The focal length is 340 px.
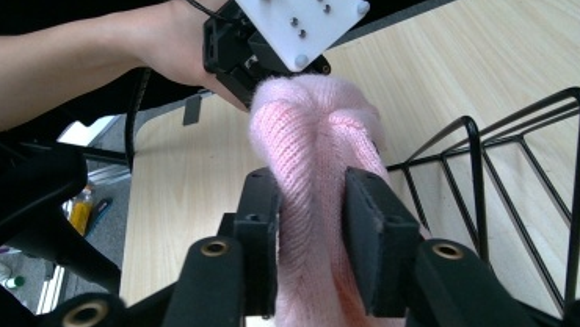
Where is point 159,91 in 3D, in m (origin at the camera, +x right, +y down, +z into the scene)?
(-0.479, -0.264, 1.231)

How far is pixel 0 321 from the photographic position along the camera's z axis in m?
0.358

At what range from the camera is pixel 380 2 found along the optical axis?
3.575ft

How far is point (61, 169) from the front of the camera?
0.395 m

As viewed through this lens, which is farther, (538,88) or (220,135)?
(220,135)

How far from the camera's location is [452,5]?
15.63 inches

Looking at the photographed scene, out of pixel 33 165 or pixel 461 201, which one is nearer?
pixel 461 201

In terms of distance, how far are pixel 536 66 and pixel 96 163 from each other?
153.0cm

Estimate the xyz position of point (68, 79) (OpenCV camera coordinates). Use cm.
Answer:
(-19.1, -7.3, 28.5)

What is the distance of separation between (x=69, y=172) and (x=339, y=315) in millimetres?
407

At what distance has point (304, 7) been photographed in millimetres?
170

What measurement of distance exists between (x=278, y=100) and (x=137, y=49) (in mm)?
181

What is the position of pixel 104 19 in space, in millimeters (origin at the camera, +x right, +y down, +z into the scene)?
(-140, -109, 252)

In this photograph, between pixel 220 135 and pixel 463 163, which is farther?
pixel 220 135

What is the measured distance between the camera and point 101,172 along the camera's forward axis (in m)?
1.394

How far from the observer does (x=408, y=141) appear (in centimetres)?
32.0

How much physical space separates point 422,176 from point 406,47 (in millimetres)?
163

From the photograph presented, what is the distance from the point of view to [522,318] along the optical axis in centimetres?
5.1

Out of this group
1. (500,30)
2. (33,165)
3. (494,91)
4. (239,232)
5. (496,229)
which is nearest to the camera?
(239,232)

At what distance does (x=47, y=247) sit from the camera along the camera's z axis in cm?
45.9

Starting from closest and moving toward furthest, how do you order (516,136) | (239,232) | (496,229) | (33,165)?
1. (239,232)
2. (496,229)
3. (516,136)
4. (33,165)

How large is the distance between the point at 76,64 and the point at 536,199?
14.92 inches

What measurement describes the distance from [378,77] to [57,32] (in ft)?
0.982
